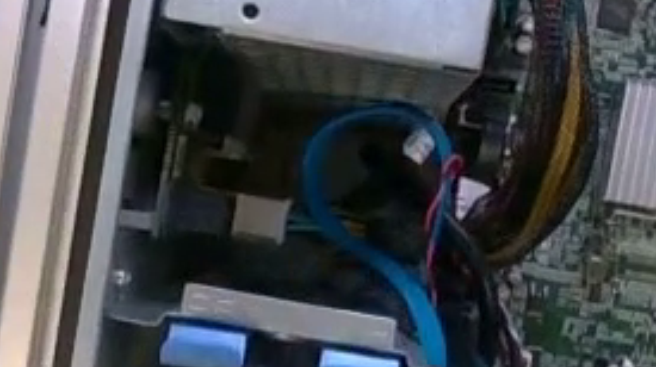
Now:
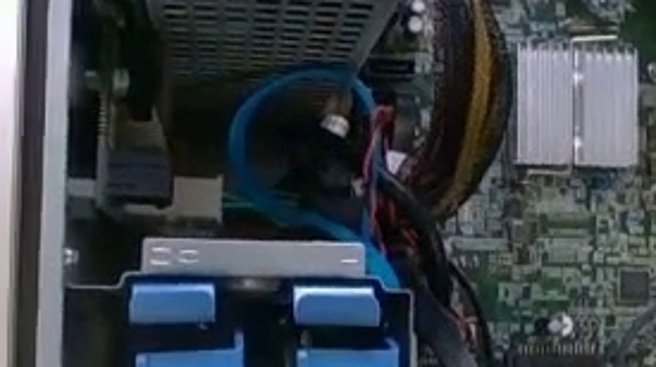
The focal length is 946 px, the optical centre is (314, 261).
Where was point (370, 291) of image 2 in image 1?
[395, 366]
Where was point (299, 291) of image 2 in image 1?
[326, 356]
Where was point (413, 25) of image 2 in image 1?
[522, 45]
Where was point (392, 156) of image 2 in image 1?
[469, 190]
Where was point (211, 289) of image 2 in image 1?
[242, 341]
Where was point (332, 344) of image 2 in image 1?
out of view
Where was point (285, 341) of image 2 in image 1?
out of view
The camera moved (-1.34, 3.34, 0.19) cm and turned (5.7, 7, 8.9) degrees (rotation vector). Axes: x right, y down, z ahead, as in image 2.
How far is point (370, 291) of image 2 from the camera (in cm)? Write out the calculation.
Match in image 1: (395, 366)
Lens distortion: small
With the camera's turn undone = (395, 366) rotated by (-5.7, -7, -8.9) degrees = (303, 457)
Disparity in y = 457 − 291 = 166 px
Pixels from centre = 457 − 261 = 196 px
Depth = (focal length × move down − pixels from centre × move ahead) / disparity = (946 × 3.34 − 196 × 0.19) / 166 = (3159.64 − 37.24) / 166 = 3122.4 / 166 = 18.8 cm
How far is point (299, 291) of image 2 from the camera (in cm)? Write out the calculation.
Match in image 1: (326, 356)
Lens distortion: small
With the camera's turn undone = (326, 356) rotated by (-5.7, -7, -8.9) degrees = (232, 459)
Disparity in y = 459 − 291 = 168 px
Pixels from centre = 459 − 261 = 198 px
Depth = (focal length × move down − pixels from centre × move ahead) / disparity = (946 × 3.34 − 198 × 0.19) / 168 = (3159.64 − 37.62) / 168 = 3122.02 / 168 = 18.6 cm
